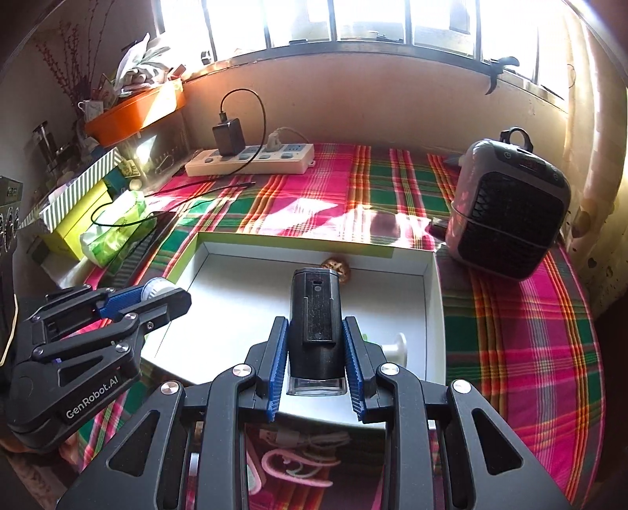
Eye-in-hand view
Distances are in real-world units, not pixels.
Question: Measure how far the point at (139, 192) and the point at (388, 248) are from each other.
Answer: Somewhere around 39.5 centimetres.

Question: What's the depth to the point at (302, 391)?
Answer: The camera is 9.8 centimetres from the point at (302, 391).

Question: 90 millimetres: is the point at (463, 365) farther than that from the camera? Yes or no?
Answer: yes

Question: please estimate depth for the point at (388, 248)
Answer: It's about 20.1 centimetres away.

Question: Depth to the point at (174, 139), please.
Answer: Maybe 46.4 centimetres.

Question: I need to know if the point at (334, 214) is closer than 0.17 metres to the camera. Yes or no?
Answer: no

